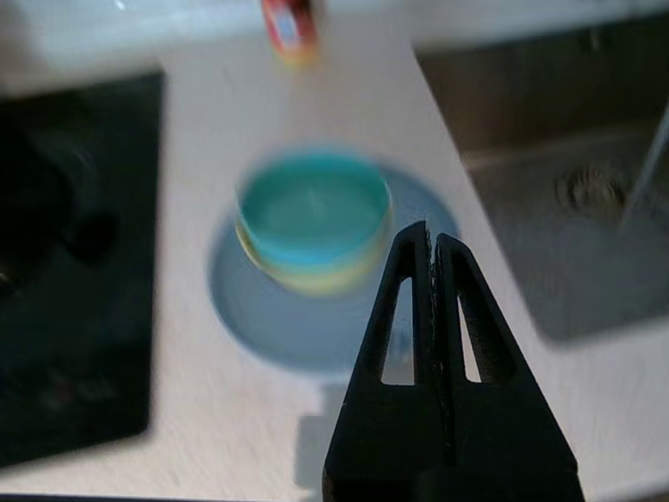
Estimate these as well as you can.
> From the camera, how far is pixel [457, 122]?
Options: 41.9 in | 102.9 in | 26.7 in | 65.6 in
26.7 in
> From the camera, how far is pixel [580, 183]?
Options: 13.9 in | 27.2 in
27.2 in
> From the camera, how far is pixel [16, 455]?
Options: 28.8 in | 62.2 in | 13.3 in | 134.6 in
13.3 in
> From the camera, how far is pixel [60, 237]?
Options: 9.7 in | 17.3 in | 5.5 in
17.3 in
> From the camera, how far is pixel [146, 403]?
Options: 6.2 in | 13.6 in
13.6 in
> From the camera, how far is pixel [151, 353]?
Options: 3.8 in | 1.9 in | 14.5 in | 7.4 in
14.5 in
